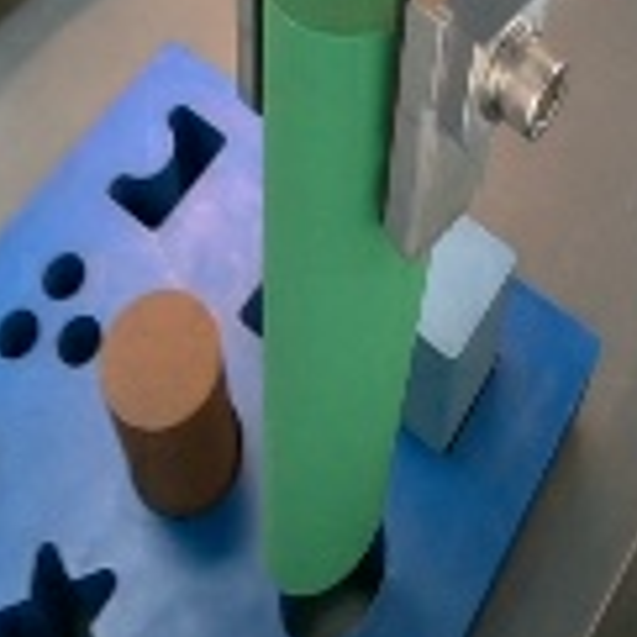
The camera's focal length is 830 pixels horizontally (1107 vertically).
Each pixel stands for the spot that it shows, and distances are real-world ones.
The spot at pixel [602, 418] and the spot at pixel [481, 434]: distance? ~9 cm
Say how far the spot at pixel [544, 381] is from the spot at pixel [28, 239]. ~22 cm
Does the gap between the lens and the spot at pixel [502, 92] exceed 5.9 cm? yes
